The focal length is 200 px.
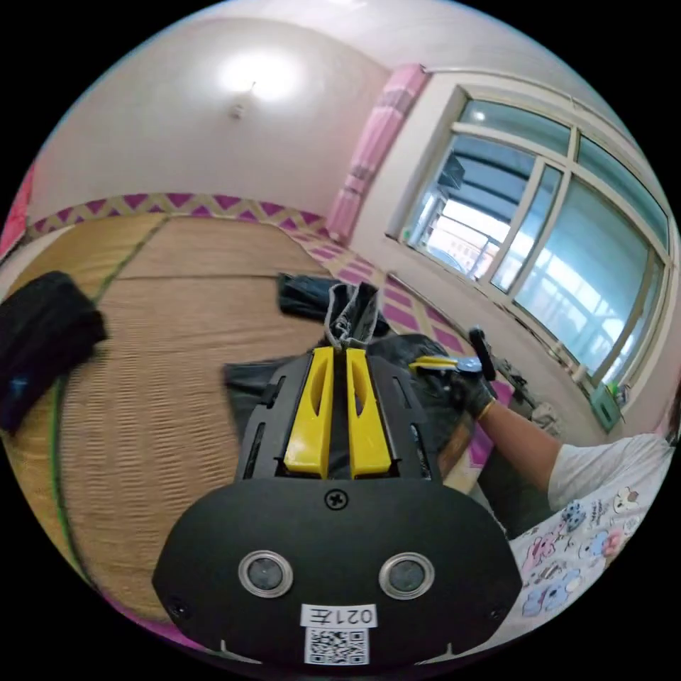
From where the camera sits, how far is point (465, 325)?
109.7 cm

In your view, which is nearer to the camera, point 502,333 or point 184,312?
point 184,312

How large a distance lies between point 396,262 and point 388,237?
21.2 centimetres

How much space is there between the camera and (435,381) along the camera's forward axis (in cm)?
45.0

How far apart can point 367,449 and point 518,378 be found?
118.0cm

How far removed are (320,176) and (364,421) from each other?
6.424 feet

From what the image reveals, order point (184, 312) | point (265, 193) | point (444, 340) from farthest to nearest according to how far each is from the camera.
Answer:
point (265, 193) → point (444, 340) → point (184, 312)

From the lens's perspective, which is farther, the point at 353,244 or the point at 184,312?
the point at 353,244

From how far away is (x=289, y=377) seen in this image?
0.096 metres

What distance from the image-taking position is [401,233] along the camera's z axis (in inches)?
51.45

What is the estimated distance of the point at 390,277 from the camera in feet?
4.426

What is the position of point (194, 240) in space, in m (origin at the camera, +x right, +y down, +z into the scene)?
(-0.641, -0.452, 0.639)

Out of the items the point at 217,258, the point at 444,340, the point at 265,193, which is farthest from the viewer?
the point at 265,193

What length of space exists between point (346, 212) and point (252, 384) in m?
1.661

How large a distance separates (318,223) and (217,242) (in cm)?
121.3

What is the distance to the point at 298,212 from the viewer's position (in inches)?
58.98

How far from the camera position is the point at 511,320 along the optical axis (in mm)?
911

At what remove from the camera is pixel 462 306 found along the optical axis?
1.096 m

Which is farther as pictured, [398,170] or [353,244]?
[353,244]

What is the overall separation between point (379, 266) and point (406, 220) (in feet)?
1.397

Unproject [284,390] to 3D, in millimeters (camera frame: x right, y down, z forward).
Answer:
(-28, 20, 89)

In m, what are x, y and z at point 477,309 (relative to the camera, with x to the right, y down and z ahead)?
(0.797, -0.224, 1.040)

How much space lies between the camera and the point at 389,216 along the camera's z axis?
130.5 cm
